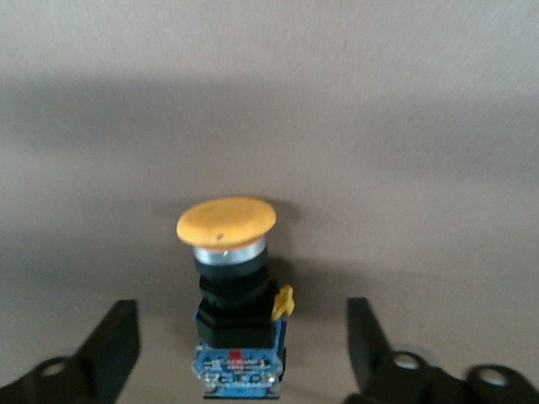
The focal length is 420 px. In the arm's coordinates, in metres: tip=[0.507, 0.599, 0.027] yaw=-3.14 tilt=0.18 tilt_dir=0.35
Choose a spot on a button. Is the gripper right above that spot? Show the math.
Button: pixel (232, 298)
Spot straight below the gripper: (242, 310)
Offset right in the image ≈ -0.003 m
Offset up in the image ≈ 0.007 m
Image right, in the arm's axes = (cos(yaw), sin(yaw)) = (cos(-3.14), sin(-3.14)) = (-1.000, -0.002)
Image up, in the arm's axes = (-sin(yaw), cos(yaw)) = (0.002, -1.000)
Move = offset right × image right + offset up × image up = -0.003 × (-1.000, -0.002) + 0.007 × (0.002, -1.000) = (0.003, -0.007) m
New position = tip + move = (0.507, 0.599) + (0.003, -0.007) = (0.510, 0.592) m
Distance to move = √(0.003² + (-0.007)²) = 0.008 m
Lined up (within 0.02 m)? 0.008 < 0.02, so yes
